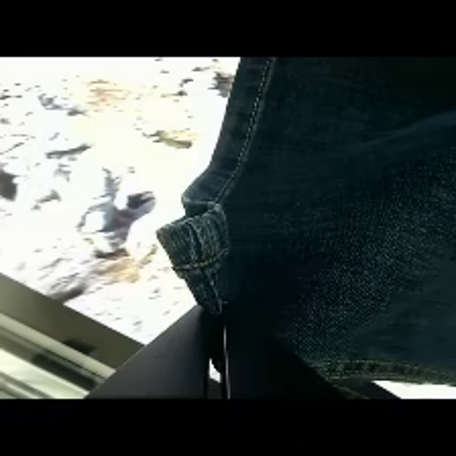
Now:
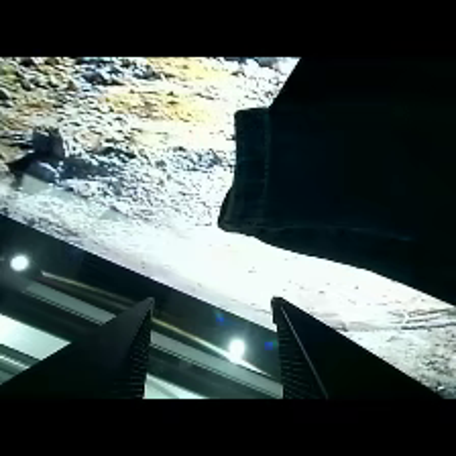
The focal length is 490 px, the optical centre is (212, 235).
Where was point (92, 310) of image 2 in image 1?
[40, 339]
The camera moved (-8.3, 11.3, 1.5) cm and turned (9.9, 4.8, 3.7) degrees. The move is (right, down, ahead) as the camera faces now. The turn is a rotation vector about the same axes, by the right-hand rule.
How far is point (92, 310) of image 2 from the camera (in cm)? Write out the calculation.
Match in image 1: (40, 339)
Lens distortion: small
With the camera's turn undone = (40, 339) rotated by (-9.9, -4.8, -3.7) degrees = (-8, 451)
Disparity in y = 451 - 310 = 141 px
Pixels from centre = 451 - 235 = 216 px
Depth = (focal length · move down - pixels from centre · move ahead) / disparity = (490 · 11.3 - 216 · 1.5) / 141 = (5537 - 324) / 141 = 5213 / 141 = 37.0 cm
